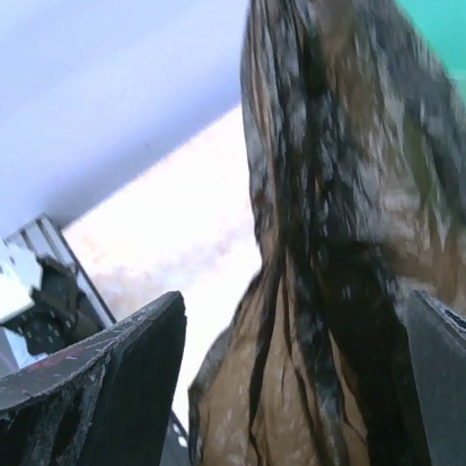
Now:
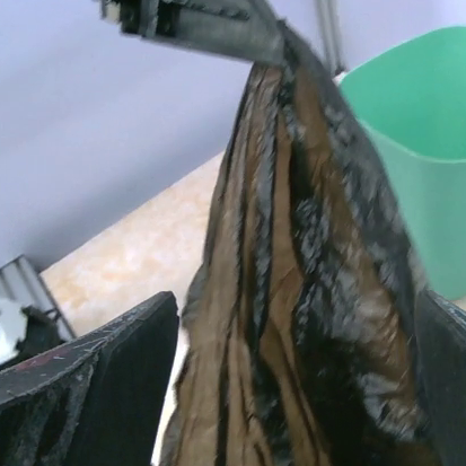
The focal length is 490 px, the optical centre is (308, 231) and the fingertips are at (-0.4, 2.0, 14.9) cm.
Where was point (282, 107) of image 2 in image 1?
out of view
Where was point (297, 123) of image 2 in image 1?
[308, 3]
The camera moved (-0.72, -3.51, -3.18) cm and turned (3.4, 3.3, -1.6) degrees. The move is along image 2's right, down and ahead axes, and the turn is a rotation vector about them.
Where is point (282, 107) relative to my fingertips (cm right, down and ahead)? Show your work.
In image 1: out of view, so can't triangulate
Depth ~ 26.5 cm
Right of the camera = (x - centre x) * depth / focal length = (282 - 308) * 26.5 / 490 = -1.4 cm
Down from the camera = (y - centre y) * depth / focal length = (107 - 231) * 26.5 / 490 = -6.7 cm
Offset = (right, down, depth) - fingertips = (-1.4, -6.7, 26.5) - (-0.4, 2.0, 14.9) = (-1.0, -8.7, 11.6) cm
Would closing now pinch that exact spot? no
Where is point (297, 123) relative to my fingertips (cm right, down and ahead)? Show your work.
In image 1: (308, 3)
Lens distortion: small
Without the rotation = (308, 3) rotated by (-3.4, -3.3, 1.6) degrees = (286, 37)
Disparity in y = 37 - 123 = -86 px
Pixels from centre = 37 - 231 = -194 px
Depth = (focal length * move down - pixels from centre * move ahead) / disparity = (490 * (-3.51) - (-194) * (-3.18)) / (-86) = (-1719.9 - 616.92) / (-86) = -2336.82 / (-86) = 27.2 cm
Right of the camera = (x - centre x) * depth / focal length = (297 - 308) * 27.2 / 490 = -0.6 cm
Down from the camera = (y - centre y) * depth / focal length = (123 - 231) * 27.2 / 490 = -6.0 cm
Offset = (right, down, depth) - fingertips = (-0.6, -6.0, 27.2) - (-0.4, 2.0, 14.9) = (-0.2, -8.0, 12.3) cm
Would closing now pinch that exact spot? no
